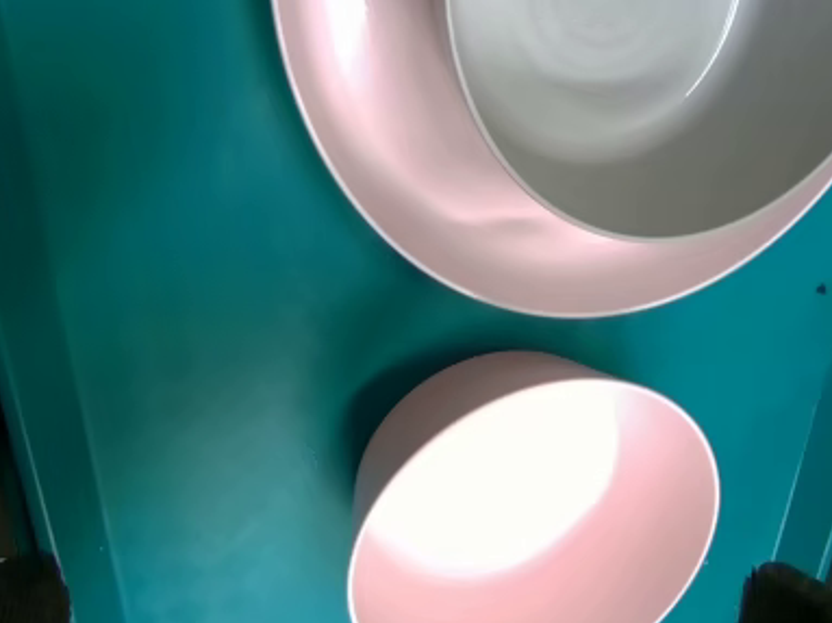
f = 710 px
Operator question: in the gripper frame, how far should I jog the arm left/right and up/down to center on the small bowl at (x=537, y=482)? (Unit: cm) Right: 4.9 centimetres, then down: 8.8 centimetres.
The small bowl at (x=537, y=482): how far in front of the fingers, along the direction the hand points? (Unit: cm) 13.8 centimetres.
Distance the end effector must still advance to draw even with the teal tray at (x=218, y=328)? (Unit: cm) 11.7 centimetres.
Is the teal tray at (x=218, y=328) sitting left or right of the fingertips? Left.
